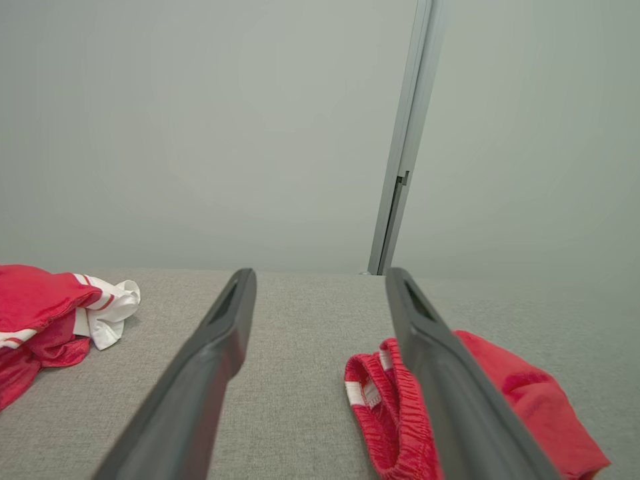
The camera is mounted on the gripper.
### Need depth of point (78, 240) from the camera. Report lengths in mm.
658

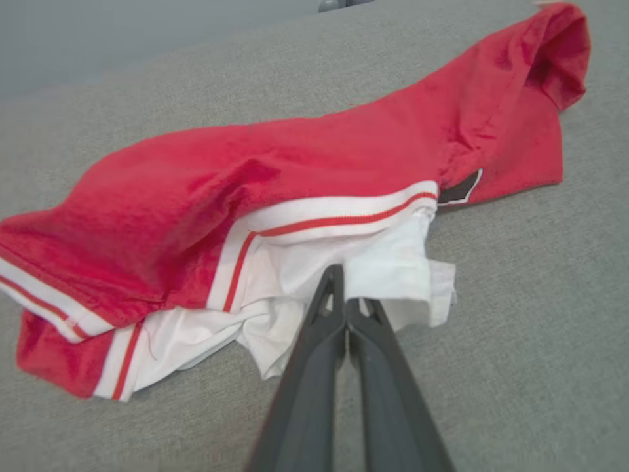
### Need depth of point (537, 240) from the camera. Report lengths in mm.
180

